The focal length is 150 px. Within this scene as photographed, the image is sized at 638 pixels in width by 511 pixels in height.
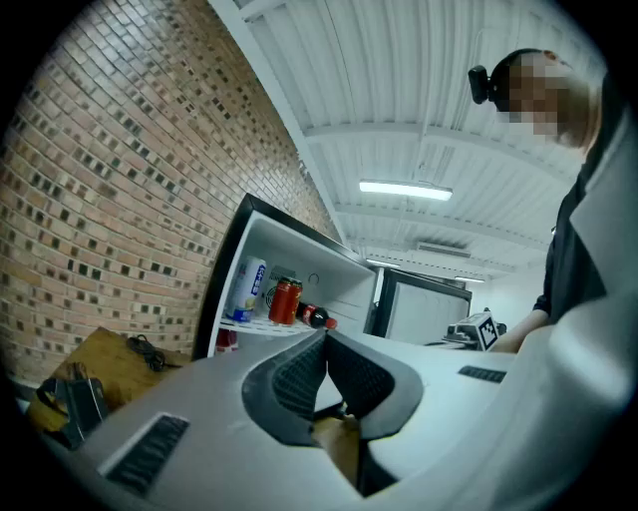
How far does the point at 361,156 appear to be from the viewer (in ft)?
6.089

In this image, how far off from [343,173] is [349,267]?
2302mm

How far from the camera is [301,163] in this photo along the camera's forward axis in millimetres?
1720

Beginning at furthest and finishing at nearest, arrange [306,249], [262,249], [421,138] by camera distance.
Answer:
[421,138] → [262,249] → [306,249]

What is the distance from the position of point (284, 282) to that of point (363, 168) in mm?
2305

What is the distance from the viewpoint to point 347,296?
0.488 meters

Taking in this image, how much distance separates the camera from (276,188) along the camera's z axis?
1411 mm

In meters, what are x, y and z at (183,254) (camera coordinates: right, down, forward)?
(-0.834, -0.002, 0.729)

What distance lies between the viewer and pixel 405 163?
1719 millimetres

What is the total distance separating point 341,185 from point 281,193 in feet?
4.796

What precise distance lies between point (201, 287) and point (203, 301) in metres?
0.953

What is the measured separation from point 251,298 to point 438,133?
2.071 metres

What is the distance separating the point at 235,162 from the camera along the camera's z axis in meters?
0.923

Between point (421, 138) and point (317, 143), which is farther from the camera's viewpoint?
point (317, 143)

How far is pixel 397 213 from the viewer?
2752 millimetres

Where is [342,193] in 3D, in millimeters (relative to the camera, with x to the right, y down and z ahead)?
(416, -1186, 2774)

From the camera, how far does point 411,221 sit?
104.34 inches

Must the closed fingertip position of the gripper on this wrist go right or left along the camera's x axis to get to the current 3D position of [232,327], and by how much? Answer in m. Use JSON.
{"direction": "left", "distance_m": 0.170}

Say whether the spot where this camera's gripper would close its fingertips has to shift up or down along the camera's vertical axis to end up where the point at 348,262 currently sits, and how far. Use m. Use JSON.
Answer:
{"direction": "up", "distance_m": 0.030}

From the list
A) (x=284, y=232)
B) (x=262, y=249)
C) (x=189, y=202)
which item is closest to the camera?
(x=284, y=232)

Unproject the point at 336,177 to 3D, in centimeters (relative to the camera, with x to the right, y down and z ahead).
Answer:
(26.5, -132.2, 240.1)

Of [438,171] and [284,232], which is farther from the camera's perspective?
[438,171]

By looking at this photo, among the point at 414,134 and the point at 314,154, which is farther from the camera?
the point at 314,154

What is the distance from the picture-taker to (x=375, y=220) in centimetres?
306.1

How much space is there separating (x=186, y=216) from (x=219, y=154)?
1.545 feet

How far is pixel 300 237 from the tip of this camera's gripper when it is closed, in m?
0.211

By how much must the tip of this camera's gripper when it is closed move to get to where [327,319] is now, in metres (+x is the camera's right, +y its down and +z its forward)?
(0.010, 0.123, 0.274)
